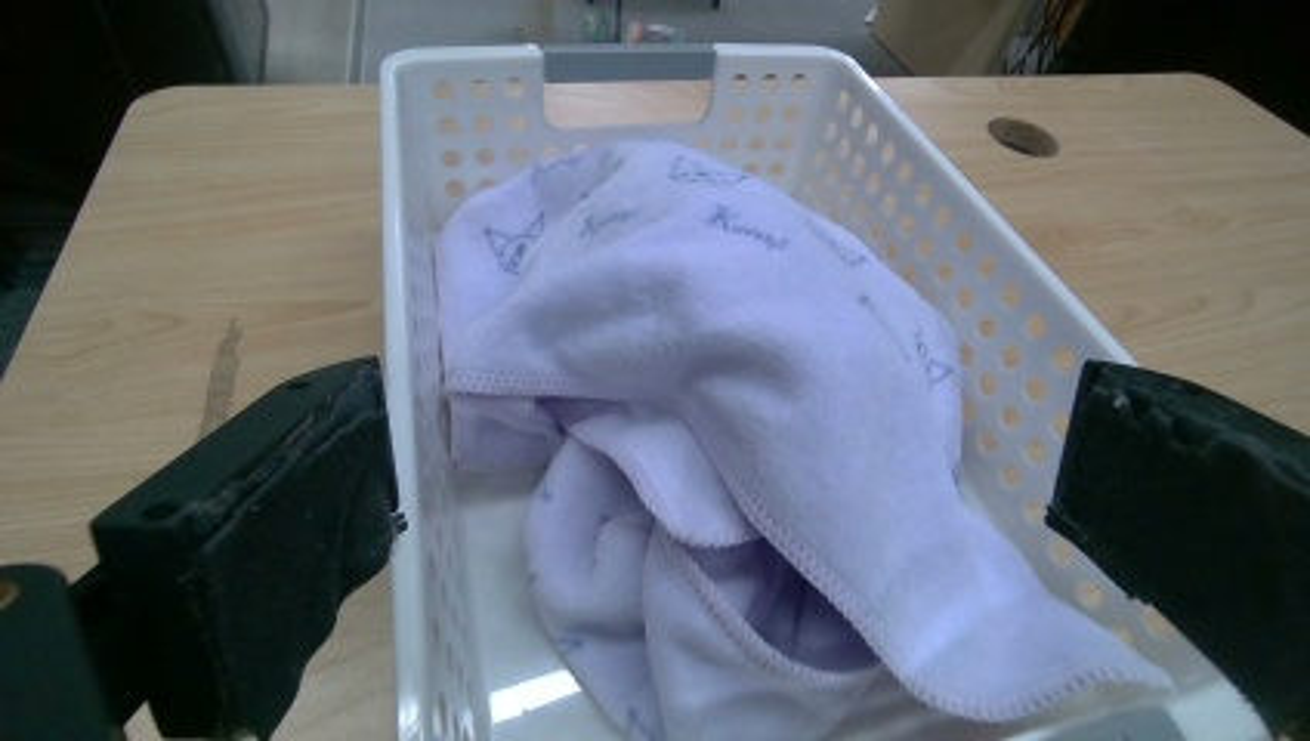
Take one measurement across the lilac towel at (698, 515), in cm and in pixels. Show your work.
Actual span ≈ 17.1 cm
Edges: (541, 614), (952, 357)
Span in the image = sqrt((952 - 541)^2 + (614 - 357)^2) = 485 px
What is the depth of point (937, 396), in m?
0.237
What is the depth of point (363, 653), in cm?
20.0
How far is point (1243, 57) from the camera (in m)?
1.035
